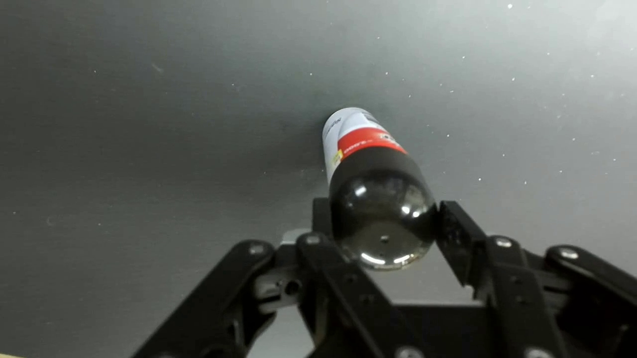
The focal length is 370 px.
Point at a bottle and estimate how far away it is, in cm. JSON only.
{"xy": [383, 208], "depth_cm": 15.4}
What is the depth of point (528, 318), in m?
0.081
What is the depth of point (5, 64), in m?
0.304
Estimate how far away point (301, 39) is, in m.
0.304
